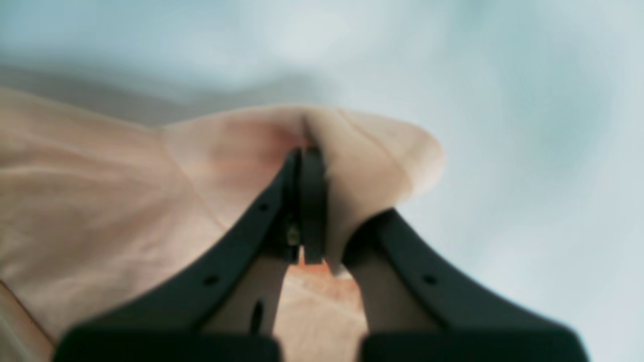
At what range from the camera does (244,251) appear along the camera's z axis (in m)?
0.068

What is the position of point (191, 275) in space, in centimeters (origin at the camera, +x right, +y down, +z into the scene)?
(-2.8, 2.0, 6.0)

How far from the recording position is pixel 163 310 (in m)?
0.050

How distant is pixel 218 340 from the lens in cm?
4.0

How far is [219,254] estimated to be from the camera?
0.067 metres

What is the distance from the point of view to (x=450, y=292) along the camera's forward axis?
5.5 cm

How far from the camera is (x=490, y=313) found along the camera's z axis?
0.050 m

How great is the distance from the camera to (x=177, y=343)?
4.0 centimetres

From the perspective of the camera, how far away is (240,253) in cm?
6.7

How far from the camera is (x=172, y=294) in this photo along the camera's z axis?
54 mm

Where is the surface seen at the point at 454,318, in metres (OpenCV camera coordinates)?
(0.023, 0.024, 0.049)
